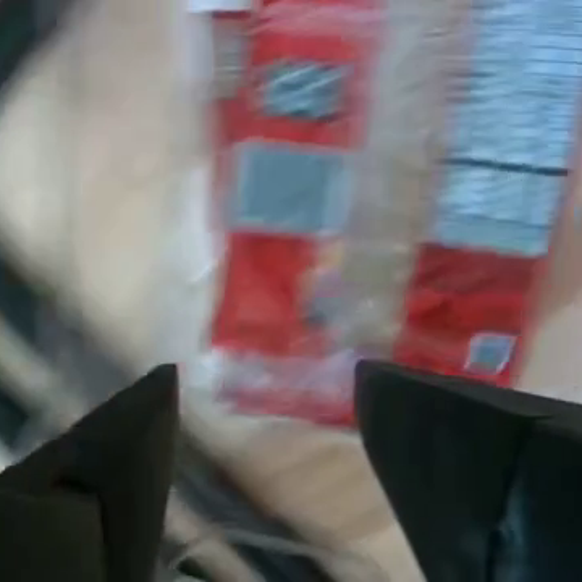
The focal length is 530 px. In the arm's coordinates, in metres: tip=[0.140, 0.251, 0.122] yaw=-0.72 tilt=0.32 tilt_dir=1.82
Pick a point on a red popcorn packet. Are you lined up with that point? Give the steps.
Red popcorn packet: pixel (374, 210)
Spot straight below the gripper: (318, 291)
Offset right in the picture ≈ 0.022 m
Offset up in the picture ≈ 0.035 m
Picture right, in the arm's axes = (cos(yaw), sin(yaw)) = (cos(-0.72), sin(-0.72)) = (0.752, -0.659)
Picture up, in the arm's axes = (-sin(yaw), cos(yaw)) = (0.659, 0.752)
Move = offset right × picture right + offset up × picture up = 0.022 × (0.752, -0.659) + 0.035 × (0.659, 0.752) = (0.040, 0.012) m
Goal = tip + move = (0.140, 0.251) + (0.040, 0.012) = (0.180, 0.263) m
Length of the move = √(0.040² + 0.012²) = 0.042 m
Lined up (within 0.02 m)? 0.042 ≥ 0.02, so no
